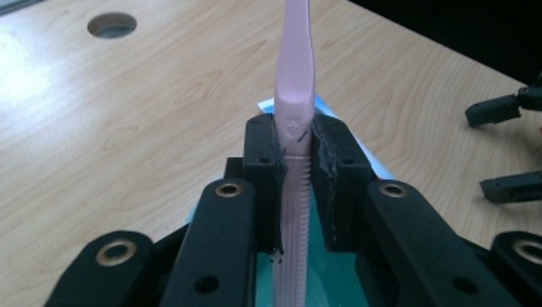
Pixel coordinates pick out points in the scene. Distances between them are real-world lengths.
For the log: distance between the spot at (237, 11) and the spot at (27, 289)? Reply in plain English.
Roughly 13.0 inches in a straight line.
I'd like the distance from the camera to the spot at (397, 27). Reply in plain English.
15.6 inches from the camera.
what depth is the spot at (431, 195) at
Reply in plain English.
10.1 inches or so.
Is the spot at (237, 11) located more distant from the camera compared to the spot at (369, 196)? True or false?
True.
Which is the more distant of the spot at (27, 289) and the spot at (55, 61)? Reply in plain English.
Farther: the spot at (55, 61)
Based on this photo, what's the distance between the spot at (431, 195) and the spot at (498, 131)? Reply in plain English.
Close to 4.7 inches.
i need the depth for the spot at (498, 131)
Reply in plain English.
About 12.2 inches from the camera.
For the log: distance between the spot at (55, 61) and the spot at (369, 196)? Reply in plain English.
Just about 13.0 inches.
